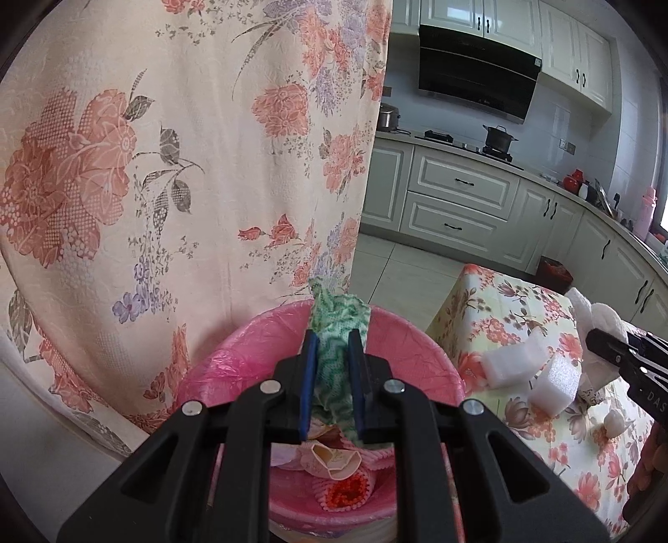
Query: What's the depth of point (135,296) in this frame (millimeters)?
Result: 128 millimeters
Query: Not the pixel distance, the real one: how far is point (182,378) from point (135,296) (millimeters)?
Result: 97 millimeters
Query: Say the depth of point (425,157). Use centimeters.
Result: 146.4 centimeters
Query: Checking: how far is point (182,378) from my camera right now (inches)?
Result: 7.3 inches
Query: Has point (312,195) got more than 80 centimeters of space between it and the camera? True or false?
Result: False
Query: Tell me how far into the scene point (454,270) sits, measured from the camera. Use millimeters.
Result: 1641 millimeters
